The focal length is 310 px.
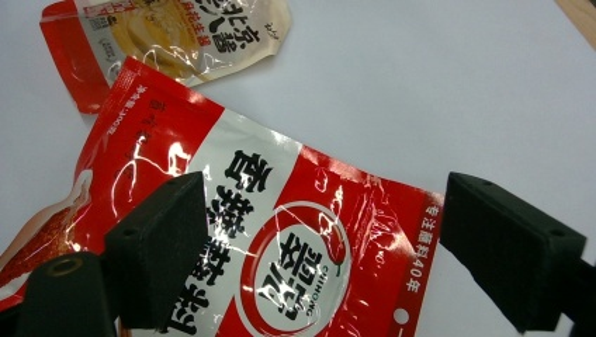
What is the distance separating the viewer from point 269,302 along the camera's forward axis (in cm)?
17.5

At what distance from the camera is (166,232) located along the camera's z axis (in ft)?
0.229

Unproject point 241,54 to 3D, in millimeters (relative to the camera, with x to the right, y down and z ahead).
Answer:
(-41, -82, 219)

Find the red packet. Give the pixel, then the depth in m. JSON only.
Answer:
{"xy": [281, 232], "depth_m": 0.189}

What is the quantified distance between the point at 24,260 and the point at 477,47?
1.165ft

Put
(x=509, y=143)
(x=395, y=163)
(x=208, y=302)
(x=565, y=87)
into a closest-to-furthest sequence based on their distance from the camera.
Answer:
(x=208, y=302), (x=395, y=163), (x=509, y=143), (x=565, y=87)

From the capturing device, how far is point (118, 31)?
19.2 centimetres

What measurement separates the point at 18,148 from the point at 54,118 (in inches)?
0.98

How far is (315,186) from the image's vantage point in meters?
0.202

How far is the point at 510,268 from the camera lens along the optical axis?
0.072 m

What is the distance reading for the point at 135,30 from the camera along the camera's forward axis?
0.641 ft

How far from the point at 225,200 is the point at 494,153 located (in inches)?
8.20

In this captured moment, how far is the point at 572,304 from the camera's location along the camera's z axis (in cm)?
6.3

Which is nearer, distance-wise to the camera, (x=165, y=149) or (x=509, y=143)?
(x=165, y=149)

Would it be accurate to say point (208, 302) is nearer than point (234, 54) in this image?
Yes

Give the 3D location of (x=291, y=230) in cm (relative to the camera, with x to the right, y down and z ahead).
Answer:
(-0.4, 3.9, 19.0)

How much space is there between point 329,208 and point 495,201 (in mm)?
126

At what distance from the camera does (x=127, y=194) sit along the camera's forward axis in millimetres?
166
